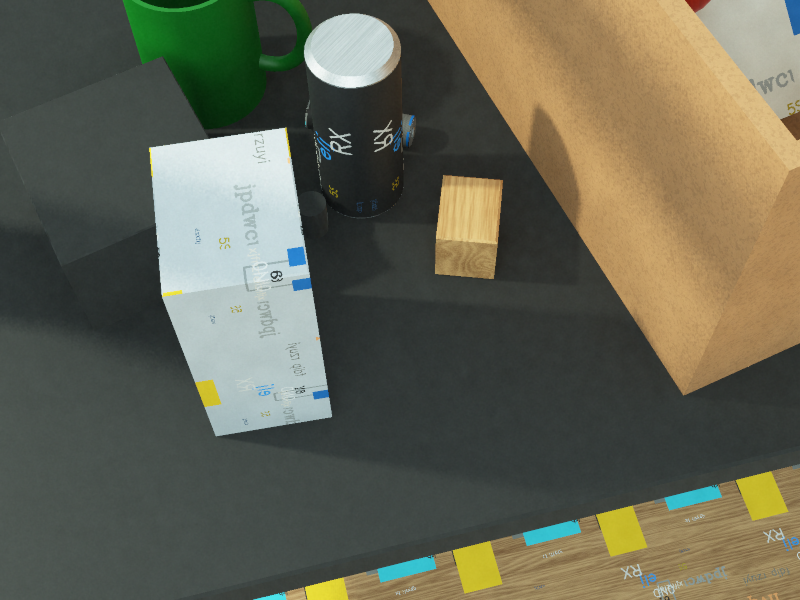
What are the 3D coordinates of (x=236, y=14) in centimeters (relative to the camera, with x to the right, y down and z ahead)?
(-9.9, -17.3, 70.1)

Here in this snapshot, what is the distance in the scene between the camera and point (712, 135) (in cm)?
52.6

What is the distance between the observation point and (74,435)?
2.174 feet

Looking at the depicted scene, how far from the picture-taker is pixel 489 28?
2.407 ft

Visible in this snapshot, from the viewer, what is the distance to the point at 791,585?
1.27 meters

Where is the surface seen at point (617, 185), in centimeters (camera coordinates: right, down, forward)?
(12.1, -6.4, 64.4)

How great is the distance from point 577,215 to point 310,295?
0.772ft

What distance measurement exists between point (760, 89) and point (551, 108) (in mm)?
128

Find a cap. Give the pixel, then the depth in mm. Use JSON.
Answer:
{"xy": [313, 214], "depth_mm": 705}

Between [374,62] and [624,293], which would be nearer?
[374,62]

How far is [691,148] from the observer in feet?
1.80

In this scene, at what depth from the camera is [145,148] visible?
66.8 cm

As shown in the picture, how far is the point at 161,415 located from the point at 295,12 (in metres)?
0.26

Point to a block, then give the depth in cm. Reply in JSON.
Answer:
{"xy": [468, 226], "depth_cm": 67.9}

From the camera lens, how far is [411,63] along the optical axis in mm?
797

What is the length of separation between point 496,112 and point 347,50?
17.4cm

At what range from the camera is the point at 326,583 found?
127.7 cm

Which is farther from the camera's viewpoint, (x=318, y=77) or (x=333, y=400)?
(x=333, y=400)
